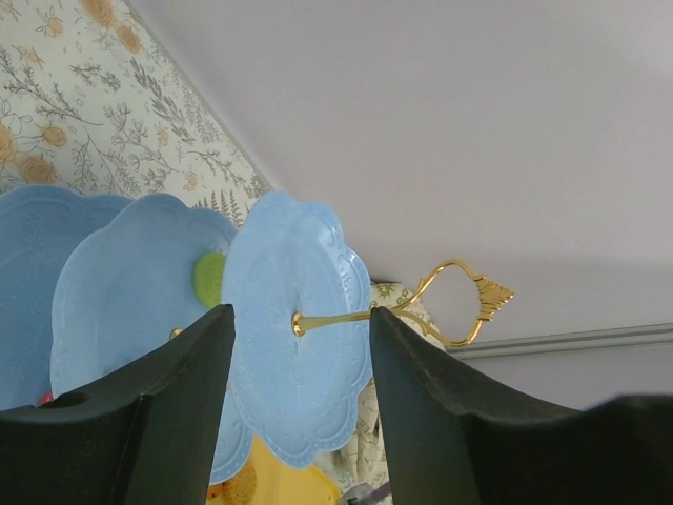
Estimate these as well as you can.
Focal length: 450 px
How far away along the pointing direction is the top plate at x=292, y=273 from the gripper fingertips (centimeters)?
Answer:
8.7
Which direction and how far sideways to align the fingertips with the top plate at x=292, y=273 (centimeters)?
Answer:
0.8 left
